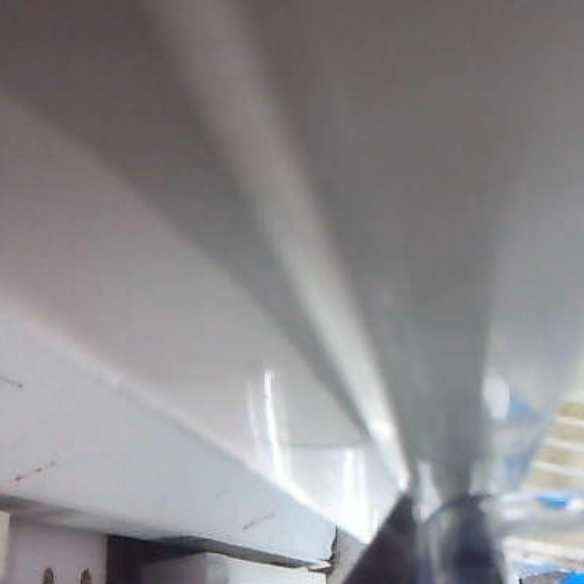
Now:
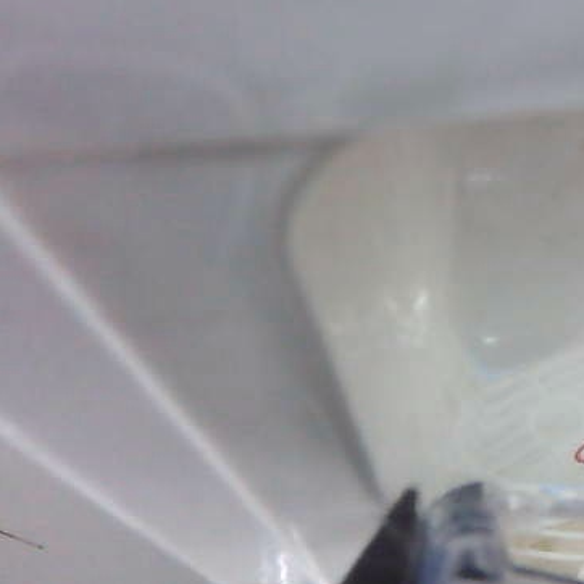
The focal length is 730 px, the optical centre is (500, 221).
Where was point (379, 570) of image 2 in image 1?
on the gripper
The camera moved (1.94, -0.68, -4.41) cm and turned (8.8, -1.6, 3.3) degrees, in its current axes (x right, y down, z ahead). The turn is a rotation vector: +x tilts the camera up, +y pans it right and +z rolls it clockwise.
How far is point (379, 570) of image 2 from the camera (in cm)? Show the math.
Match in image 1: it moves with the camera, so can't triangulate
Depth by eye ≈ 8.0 cm
